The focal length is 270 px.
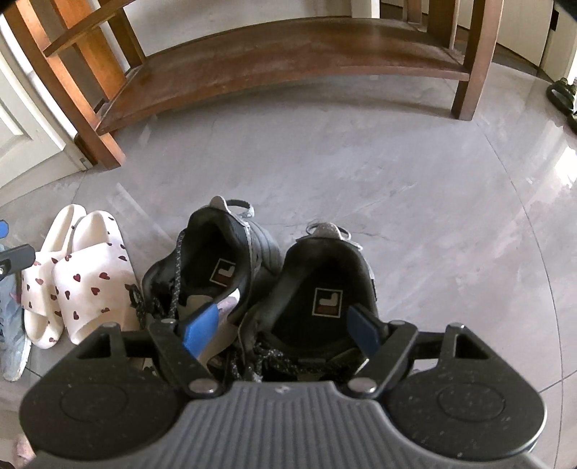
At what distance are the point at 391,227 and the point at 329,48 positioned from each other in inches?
11.37

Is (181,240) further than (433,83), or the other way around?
(433,83)

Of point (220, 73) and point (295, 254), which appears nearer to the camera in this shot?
point (295, 254)

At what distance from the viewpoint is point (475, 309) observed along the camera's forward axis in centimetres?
23.1

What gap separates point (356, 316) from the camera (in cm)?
11.9

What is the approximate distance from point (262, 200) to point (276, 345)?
208 millimetres

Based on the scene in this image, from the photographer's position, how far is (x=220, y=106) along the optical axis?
0.45 meters

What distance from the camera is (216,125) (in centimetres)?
42.1

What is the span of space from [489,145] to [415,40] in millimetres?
223

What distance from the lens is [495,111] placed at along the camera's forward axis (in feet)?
1.18

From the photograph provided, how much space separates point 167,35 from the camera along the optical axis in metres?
0.48

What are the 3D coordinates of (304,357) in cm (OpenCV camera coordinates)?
(1.0, 6.7, 15.4)

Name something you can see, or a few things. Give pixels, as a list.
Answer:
- light blue sneaker (13,325)

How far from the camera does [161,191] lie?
0.37 meters

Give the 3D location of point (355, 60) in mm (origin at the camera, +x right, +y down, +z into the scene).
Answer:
(94, -259, 305)

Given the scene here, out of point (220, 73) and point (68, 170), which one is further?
point (68, 170)

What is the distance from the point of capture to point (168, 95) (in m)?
0.33

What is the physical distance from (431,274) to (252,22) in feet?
2.16
